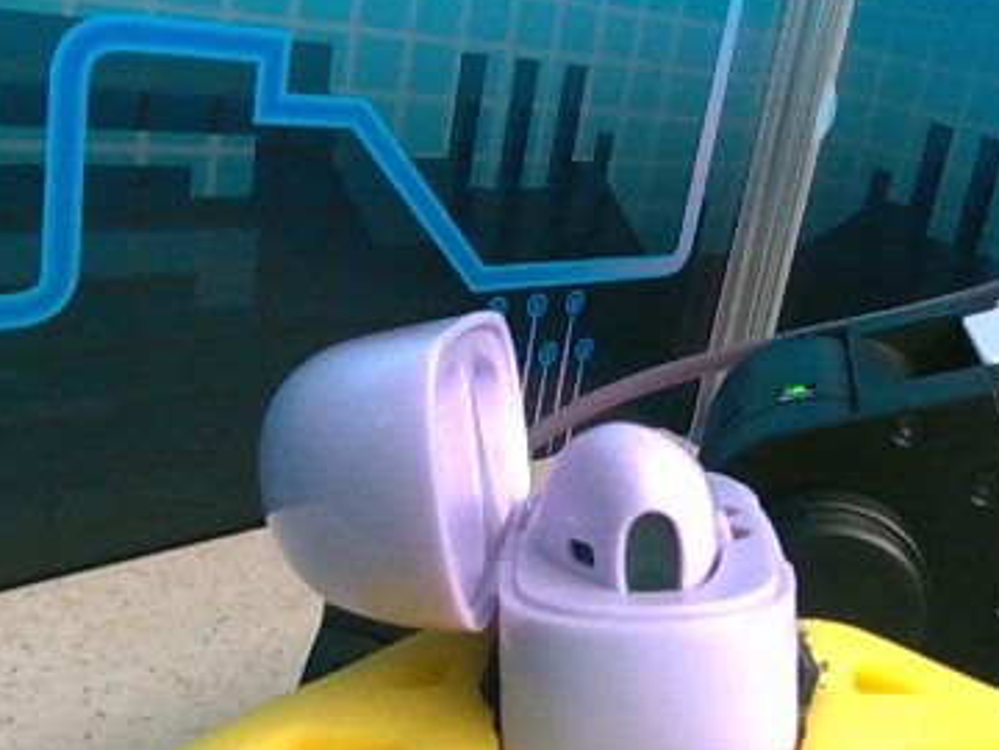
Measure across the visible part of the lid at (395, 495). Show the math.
Actual size ~ 2.2 cm
Opposite edges: (395, 331), (395, 623)
Size in pixels = 623 - 331 = 292 px
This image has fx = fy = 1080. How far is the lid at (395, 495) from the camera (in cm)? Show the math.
Depth = focal length * actual size / size in pixels = 1080 * 2.2 / 292 = 8.1 cm
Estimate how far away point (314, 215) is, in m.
0.618
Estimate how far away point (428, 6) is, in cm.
62.9
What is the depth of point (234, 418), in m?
0.619
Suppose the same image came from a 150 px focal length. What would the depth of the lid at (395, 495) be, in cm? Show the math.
Depth = focal length * actual size / size in pixels = 150 * 2.2 / 292 = 1.1 cm
